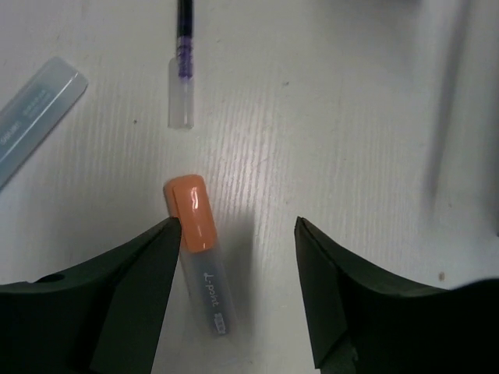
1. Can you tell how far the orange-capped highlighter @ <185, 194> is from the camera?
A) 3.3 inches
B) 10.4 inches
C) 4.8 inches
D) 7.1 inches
D) 7.1 inches
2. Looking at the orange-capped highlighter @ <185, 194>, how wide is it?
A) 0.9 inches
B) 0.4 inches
A) 0.9 inches
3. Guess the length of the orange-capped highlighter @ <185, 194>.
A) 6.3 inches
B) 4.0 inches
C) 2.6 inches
B) 4.0 inches
